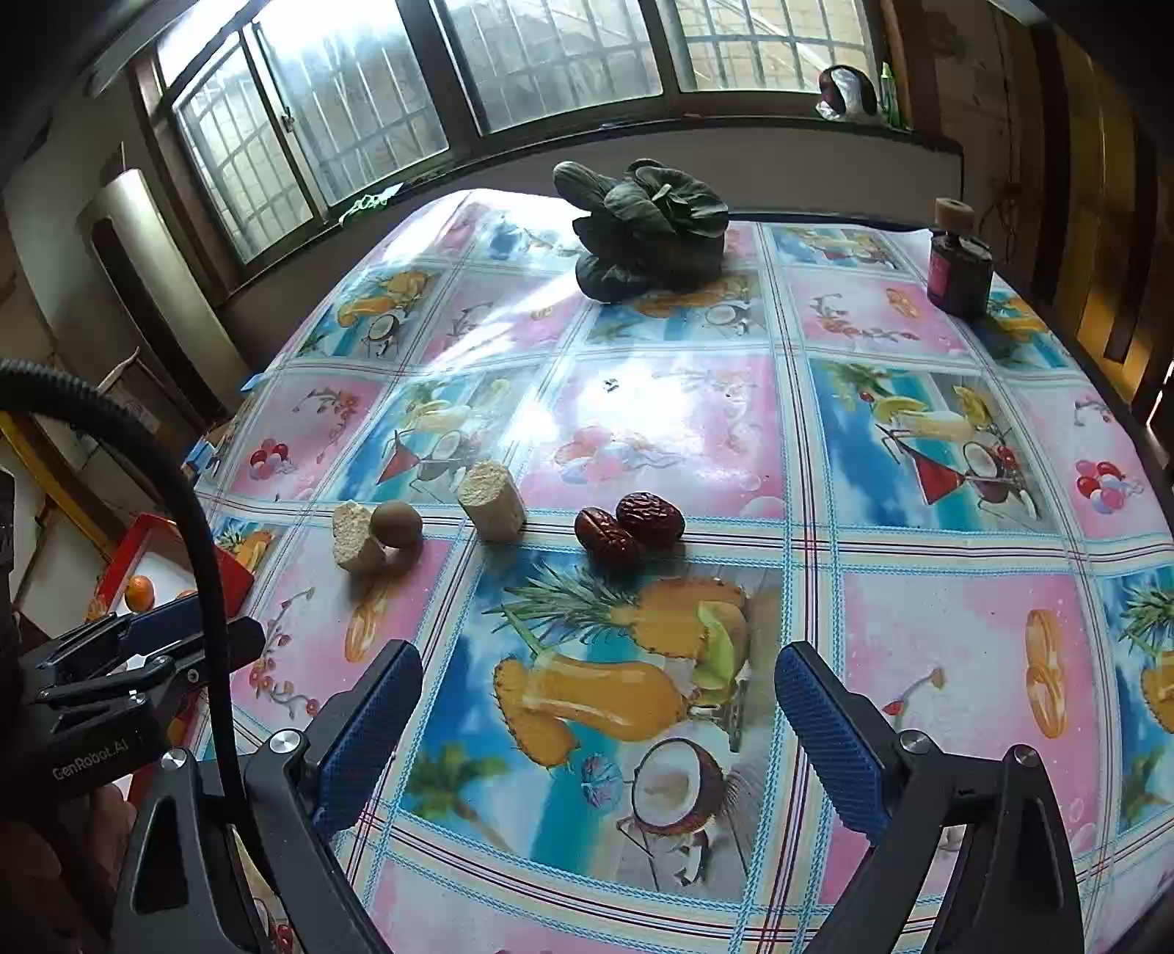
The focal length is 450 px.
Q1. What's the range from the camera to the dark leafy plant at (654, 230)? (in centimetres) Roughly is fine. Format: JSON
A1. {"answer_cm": 30}

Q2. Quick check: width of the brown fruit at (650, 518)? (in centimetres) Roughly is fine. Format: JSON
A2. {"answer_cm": 2}

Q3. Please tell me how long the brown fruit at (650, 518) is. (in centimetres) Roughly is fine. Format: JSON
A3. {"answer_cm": 3}

